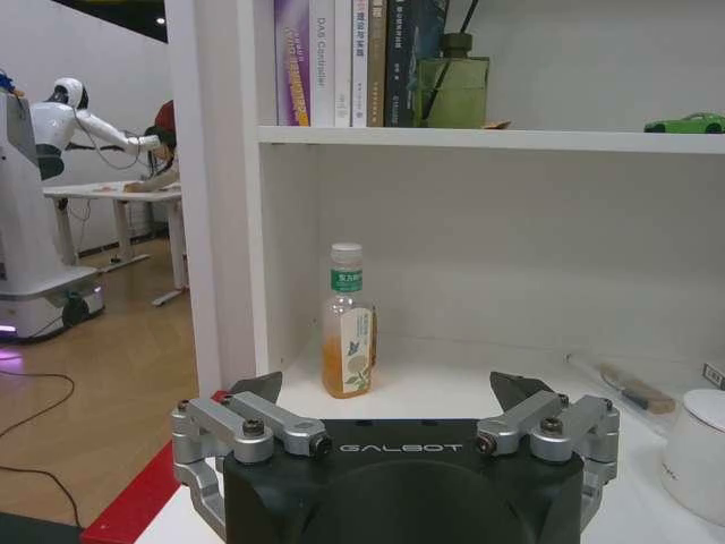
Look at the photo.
(1) The bottle at (348, 342) — how wide is it in reality? Answer in cm. Just the number.
Solution: 6.3
(2) Estimate the physical length of the bottle at (348, 342) from the picture. Answer in cm. Just the number.
Solution: 20.5
